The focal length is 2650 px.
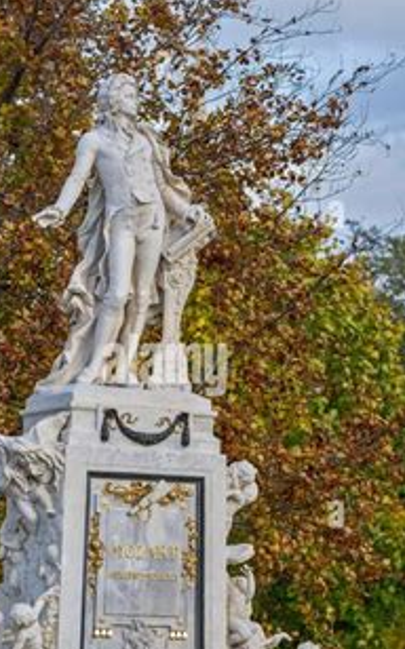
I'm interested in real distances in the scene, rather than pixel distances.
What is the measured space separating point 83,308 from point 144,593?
103 inches

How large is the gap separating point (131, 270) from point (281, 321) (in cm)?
848

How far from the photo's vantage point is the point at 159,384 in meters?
22.8

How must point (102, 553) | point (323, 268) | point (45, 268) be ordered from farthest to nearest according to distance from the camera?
1. point (323, 268)
2. point (45, 268)
3. point (102, 553)

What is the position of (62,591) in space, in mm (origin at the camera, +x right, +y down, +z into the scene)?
(-1157, 2200, 21765)

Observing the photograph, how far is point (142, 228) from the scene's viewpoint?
75.5 feet

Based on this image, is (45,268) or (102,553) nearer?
(102,553)

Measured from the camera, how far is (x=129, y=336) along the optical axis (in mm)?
23051

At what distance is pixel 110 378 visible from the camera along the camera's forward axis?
900 inches

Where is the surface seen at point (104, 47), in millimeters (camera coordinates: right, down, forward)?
(-1157, -3266, 31311)

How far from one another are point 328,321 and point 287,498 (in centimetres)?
1064

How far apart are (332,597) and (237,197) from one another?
8224 millimetres

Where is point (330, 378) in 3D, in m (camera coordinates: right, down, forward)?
(1.96, 0.83, 40.72)

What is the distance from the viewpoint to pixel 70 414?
2232cm

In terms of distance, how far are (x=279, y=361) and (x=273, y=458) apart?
130cm

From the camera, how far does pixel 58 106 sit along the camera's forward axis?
99.4ft

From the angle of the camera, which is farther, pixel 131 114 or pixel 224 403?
pixel 224 403

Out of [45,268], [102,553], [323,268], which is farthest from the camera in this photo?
[323,268]

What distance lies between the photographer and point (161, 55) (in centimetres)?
3103

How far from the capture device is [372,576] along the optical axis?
3155 centimetres

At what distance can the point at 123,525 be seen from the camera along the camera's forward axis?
22.1 m

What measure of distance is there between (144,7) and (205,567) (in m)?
10.3

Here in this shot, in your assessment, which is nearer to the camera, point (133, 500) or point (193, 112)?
point (133, 500)
